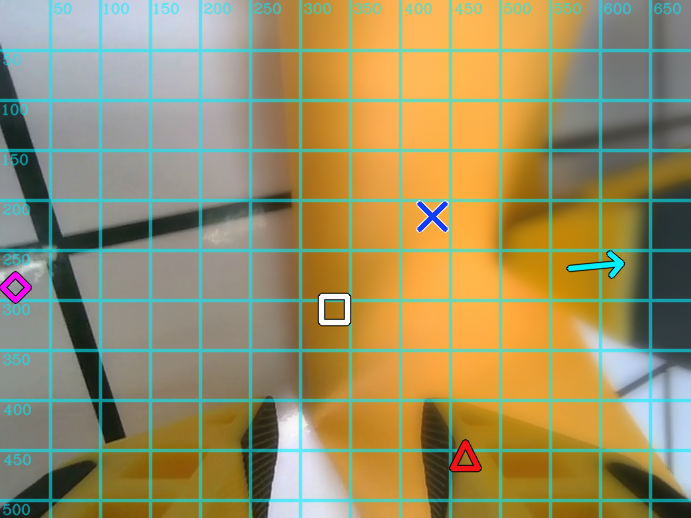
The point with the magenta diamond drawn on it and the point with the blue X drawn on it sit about 95 mm from each other.
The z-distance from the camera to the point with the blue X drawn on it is 116 mm.
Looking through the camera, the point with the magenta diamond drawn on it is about 80 mm away.
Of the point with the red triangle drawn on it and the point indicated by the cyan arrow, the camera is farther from the point indicated by the cyan arrow.
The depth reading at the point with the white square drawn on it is 106 mm.
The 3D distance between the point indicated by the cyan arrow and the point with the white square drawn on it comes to 68 mm.
